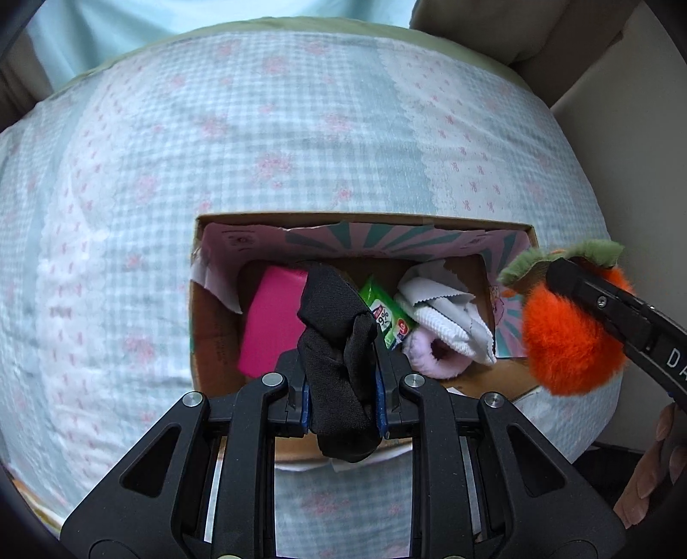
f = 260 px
Query: Need the closer of the spot at pixel x=135, y=147 and the spot at pixel x=297, y=472 to the camera.
[A] the spot at pixel x=135, y=147
[B] the spot at pixel x=297, y=472
Result: [B] the spot at pixel x=297, y=472
Query: For this image, determine the depth of the spot at pixel x=301, y=259.
[A] 60.1 cm
[B] 25.9 cm
[C] 17.0 cm
[D] 39.4 cm
Result: [B] 25.9 cm
Query: Does the spot at pixel x=234, y=161 appear deeper in the image than the spot at pixel x=424, y=320?
[A] No
[B] Yes
Result: [B] Yes
Query: Depth of the spot at pixel x=468, y=266 from the viewer?
[A] 104.6 cm
[B] 30.7 cm
[C] 56.7 cm
[D] 193.1 cm
Result: [B] 30.7 cm
Query: the depth at the spot at pixel x=383, y=66?
[A] 54.0 cm
[B] 37.1 cm
Result: [B] 37.1 cm
